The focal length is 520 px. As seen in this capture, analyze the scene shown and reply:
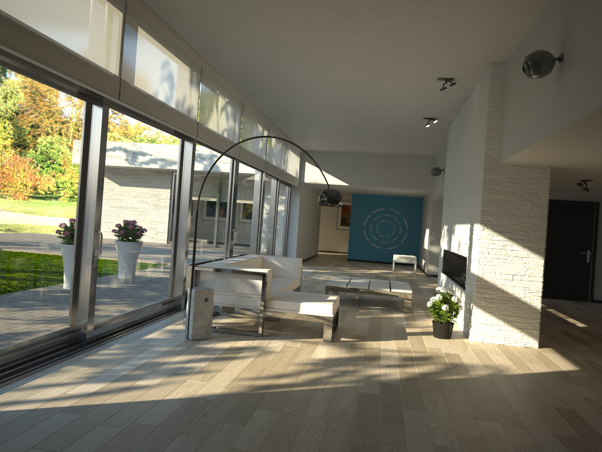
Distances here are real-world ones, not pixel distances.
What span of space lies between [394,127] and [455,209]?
8.66 ft

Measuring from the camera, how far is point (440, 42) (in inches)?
205

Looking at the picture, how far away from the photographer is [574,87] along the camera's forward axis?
347 centimetres

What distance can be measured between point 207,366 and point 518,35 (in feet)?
13.3

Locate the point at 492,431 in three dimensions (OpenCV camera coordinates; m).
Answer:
(1.15, 1.27, 3.13)

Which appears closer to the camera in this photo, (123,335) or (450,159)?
(123,335)

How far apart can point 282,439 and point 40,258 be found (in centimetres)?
237

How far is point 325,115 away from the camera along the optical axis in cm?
908

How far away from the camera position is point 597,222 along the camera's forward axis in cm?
1013

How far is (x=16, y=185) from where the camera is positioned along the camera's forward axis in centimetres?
364

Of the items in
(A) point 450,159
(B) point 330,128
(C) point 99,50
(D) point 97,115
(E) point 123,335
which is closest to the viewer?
(C) point 99,50

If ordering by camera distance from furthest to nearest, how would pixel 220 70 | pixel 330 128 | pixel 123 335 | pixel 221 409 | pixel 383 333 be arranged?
pixel 330 128
pixel 220 70
pixel 383 333
pixel 123 335
pixel 221 409

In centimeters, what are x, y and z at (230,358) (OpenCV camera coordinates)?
(-59, 116, 433)

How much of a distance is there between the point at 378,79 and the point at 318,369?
3.97m

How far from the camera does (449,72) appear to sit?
6138mm

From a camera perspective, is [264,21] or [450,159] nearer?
[264,21]

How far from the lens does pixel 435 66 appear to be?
5.96m

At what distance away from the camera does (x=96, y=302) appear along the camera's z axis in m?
4.61

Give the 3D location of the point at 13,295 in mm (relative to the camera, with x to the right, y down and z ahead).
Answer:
(-2036, 541, 3696)

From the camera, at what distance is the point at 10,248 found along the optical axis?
3.63m

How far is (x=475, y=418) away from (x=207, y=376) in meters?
1.87

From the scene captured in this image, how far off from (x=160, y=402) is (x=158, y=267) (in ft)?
9.16
